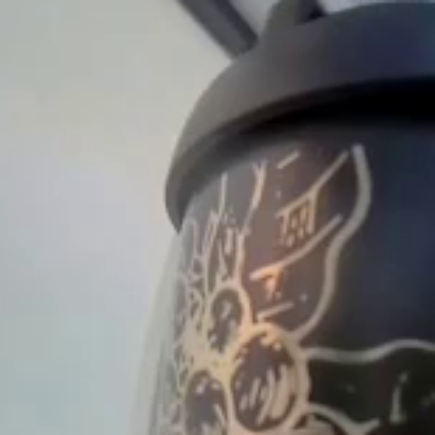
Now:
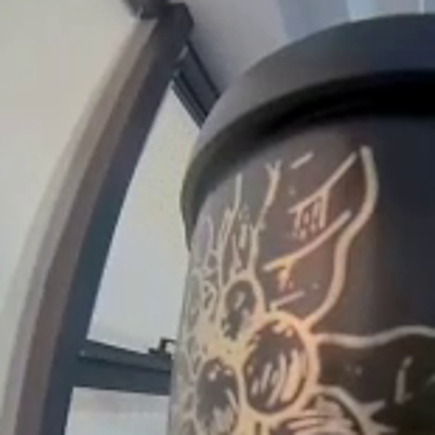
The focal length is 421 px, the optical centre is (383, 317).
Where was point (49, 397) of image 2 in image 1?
hidden
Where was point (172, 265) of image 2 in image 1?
hidden
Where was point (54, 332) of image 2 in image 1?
hidden
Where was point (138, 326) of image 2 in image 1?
hidden
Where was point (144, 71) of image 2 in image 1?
hidden
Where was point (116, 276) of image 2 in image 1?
hidden
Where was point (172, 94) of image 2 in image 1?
hidden
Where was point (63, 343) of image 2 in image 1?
hidden
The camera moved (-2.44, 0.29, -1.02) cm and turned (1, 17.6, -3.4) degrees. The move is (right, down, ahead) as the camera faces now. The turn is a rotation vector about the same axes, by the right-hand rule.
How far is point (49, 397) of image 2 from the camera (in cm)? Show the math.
Same point in image 1: hidden, so can't triangulate
Depth by eye ≈ 69.8 cm
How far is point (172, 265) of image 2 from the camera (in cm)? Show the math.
Same point in image 1: hidden, so can't triangulate
Depth by eye ≈ 128.4 cm
